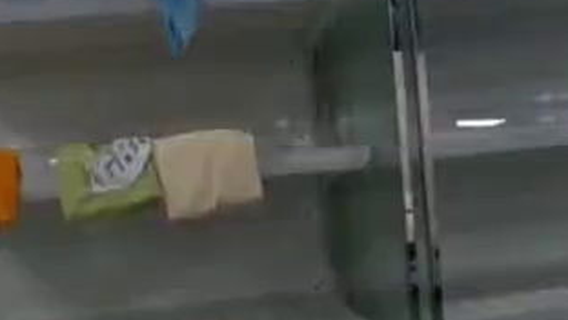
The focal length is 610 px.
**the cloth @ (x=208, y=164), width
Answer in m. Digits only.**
0.189

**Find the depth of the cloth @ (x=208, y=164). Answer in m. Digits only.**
1.159

